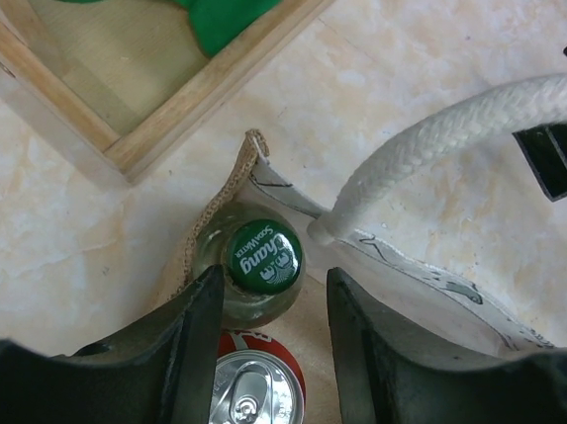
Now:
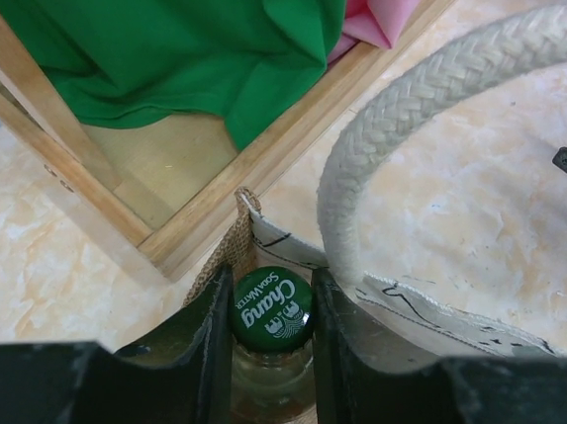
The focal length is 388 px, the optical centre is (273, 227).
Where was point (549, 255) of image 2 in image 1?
[468, 186]
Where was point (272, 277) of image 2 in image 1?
moved
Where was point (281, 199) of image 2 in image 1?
[244, 109]
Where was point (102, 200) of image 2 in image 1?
[59, 95]
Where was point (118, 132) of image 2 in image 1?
[59, 6]
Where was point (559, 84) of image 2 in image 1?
[510, 24]
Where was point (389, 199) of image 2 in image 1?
[346, 121]
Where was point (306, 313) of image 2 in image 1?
on the gripper
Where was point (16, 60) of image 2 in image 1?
out of view
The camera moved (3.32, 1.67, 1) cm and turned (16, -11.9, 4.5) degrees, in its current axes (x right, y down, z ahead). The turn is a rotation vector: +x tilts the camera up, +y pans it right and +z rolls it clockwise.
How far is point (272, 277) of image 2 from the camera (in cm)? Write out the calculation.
Same point in image 1: it moved, so can't triangulate
Depth ≈ 12.6 cm
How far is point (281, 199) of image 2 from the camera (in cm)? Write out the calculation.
Same point in image 1: (244, 109)
Lens distortion: small
With the camera's turn undone = (244, 109) rotated by (-16, 11.9, -4.5) degrees = (320, 220)
Shift in x = 320 − 281 = 39 px
Pixels from centre = 320 − 273 = 47 px
Depth = (focal length × move right − pixels from centre × move ahead) ÷ shift = (388 × 3.32 − 47 × 1) ÷ 39 = (1288.16 − 47) ÷ 39 = 1241.16 ÷ 39 = 31.8 cm
